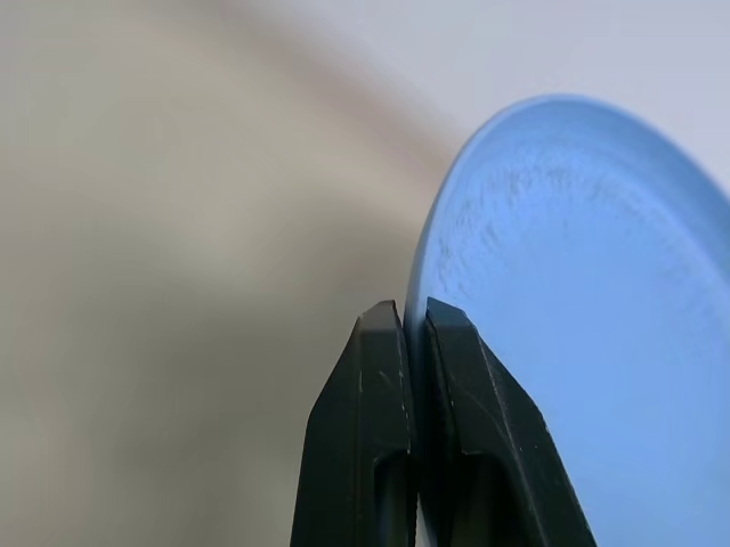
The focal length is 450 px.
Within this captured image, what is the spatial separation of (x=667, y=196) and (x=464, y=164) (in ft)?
0.359

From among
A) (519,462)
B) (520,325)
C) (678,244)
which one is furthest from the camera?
(678,244)

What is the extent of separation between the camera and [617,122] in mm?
165

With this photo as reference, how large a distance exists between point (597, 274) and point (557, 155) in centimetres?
4.3

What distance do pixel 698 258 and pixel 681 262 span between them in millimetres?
12

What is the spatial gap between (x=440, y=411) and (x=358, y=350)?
0.054 feet

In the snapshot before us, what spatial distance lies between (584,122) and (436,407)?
13.4 cm

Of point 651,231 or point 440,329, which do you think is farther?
point 651,231

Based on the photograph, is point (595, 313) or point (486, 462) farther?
point (595, 313)

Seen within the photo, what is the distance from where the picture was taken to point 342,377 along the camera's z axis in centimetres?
7.0

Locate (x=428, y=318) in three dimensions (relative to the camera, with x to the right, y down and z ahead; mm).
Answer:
(12, 8, 83)

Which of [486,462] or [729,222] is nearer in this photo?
[486,462]

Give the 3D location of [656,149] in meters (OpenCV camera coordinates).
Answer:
(0.115, -0.050, 0.175)

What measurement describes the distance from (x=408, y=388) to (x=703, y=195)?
18.5 centimetres

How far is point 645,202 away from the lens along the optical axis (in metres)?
0.177

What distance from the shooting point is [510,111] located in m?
0.140

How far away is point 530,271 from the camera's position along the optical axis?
137 mm

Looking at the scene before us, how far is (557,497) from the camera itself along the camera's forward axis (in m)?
0.058

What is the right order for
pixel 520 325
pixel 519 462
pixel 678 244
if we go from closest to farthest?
pixel 519 462, pixel 520 325, pixel 678 244

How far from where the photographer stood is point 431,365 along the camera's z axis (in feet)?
0.247

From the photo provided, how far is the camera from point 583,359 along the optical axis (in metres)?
0.140

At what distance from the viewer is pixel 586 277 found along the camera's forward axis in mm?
151

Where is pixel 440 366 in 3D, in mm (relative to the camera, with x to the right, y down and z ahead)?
(12, 15, 72)
